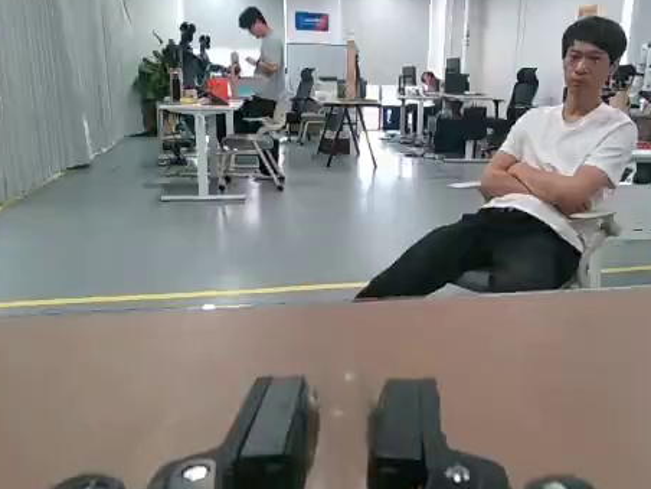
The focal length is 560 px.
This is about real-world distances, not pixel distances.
distance from the spot at (x=270, y=172) to the spot at (x=55, y=188) is roughly 1.78 metres
Along the camera's viewing axis, the spot at (x=64, y=3) is 5.29 metres out.
The actual distance between the spot at (x=349, y=175) and the spot at (x=631, y=82) is close to 2.66 metres.
Along the optical axis, the spot at (x=55, y=188) is offset behind the spot at (x=458, y=427) by 4.44 metres.
The camera sees the spot at (x=144, y=479) at a depth of 0.38 metres.
The spot at (x=270, y=172) sits 4.88 metres from the camera.
